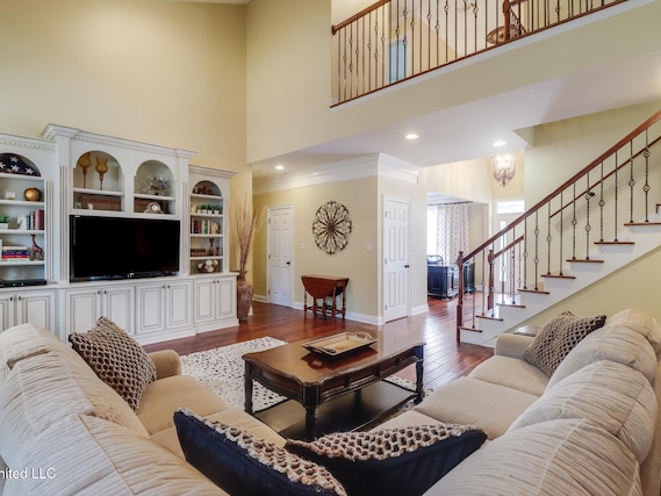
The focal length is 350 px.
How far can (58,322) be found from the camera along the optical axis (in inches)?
149

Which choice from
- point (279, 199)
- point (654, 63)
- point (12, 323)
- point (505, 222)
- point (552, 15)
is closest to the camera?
point (654, 63)

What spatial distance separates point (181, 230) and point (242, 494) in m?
4.46

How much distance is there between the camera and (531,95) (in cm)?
327

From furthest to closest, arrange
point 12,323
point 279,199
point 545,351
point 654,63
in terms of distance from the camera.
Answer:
point 279,199 > point 12,323 > point 654,63 > point 545,351

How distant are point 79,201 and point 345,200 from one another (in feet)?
12.1

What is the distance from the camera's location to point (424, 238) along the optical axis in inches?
252

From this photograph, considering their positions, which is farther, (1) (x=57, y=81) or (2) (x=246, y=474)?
(1) (x=57, y=81)

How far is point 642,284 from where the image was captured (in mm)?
3449

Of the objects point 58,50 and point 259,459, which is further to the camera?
point 58,50

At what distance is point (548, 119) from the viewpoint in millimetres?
3849

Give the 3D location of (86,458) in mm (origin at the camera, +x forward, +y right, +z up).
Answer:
(637, -446, -384)

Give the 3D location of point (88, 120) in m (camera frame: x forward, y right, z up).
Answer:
(4.43, -3.08, 1.63)

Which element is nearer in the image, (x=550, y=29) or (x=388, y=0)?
(x=550, y=29)

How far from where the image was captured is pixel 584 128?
177 inches

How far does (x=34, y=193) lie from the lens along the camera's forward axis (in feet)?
12.7

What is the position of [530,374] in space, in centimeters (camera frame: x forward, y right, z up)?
(216, 121, -77)

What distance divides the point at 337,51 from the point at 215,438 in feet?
16.9

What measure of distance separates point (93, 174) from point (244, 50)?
327 cm

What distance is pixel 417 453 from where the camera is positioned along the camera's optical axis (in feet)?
2.59

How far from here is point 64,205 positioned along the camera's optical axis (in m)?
3.84

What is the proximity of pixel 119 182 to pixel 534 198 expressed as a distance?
18.2 ft

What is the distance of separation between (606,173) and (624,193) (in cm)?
30
